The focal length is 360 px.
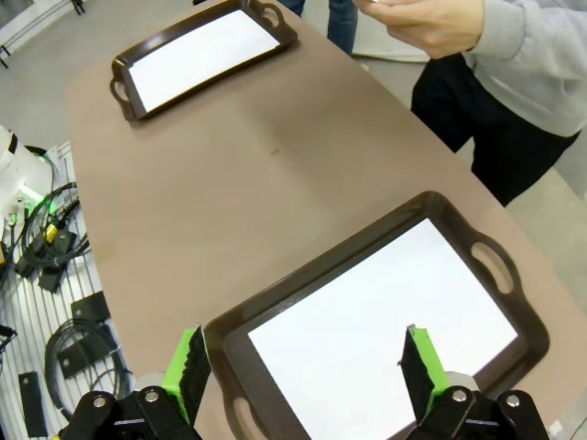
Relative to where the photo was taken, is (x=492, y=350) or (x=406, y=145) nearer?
(x=492, y=350)

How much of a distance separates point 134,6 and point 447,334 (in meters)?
3.39

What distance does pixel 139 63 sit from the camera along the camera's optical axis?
75.9 cm

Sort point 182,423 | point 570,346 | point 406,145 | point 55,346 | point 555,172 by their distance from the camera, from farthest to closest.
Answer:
1. point 555,172
2. point 55,346
3. point 406,145
4. point 570,346
5. point 182,423

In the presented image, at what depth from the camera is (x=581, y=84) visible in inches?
16.03

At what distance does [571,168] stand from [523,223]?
1.686ft

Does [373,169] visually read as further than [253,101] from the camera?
No

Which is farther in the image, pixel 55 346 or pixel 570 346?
pixel 55 346

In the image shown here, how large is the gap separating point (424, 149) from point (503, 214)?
0.543ft

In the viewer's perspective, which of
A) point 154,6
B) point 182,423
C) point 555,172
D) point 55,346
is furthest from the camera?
point 154,6

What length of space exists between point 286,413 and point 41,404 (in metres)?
0.59

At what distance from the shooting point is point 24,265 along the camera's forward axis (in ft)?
2.32

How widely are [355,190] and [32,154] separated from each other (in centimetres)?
79.9

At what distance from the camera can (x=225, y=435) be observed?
0.41 meters

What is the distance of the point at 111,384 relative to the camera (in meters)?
0.59

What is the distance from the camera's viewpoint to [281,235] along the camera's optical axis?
0.52 m

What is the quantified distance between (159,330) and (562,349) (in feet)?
1.92

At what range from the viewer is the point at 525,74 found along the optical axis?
480 mm

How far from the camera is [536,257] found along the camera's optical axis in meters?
0.45

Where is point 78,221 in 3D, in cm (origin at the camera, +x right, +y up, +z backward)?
(-51.5, -0.2, -75.4)

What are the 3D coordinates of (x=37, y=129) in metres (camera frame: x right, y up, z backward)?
(-1.824, 0.646, -2.042)

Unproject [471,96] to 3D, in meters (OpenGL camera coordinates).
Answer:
(0.363, 0.256, -0.644)

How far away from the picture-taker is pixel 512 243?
0.46 m
